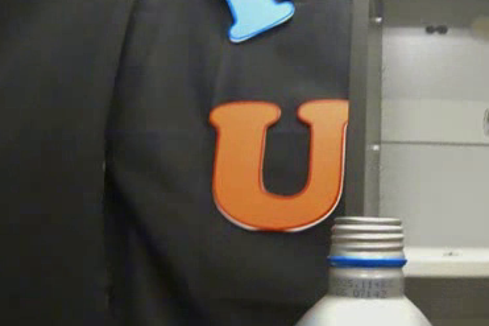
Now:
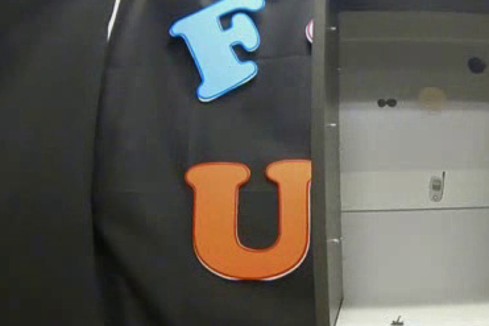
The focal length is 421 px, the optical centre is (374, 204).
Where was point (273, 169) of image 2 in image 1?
[306, 109]
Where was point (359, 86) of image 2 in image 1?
[406, 12]
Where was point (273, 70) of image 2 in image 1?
[311, 11]
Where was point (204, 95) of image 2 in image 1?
[236, 35]
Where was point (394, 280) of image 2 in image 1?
[441, 222]
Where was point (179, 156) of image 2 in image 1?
[205, 96]
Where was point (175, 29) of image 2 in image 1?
out of view
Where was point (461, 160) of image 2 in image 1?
out of view
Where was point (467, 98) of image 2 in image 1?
out of view
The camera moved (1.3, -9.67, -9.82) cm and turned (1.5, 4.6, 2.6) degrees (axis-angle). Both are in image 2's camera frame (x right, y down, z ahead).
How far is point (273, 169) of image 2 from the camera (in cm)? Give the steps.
Match in image 1: (306, 109)
Lens distortion: too large to triangulate
Estimated depth ~ 88.9 cm
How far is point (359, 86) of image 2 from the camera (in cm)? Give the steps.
Match in image 1: (406, 12)
Lens distortion: too large to triangulate
Estimated depth ~ 72.4 cm
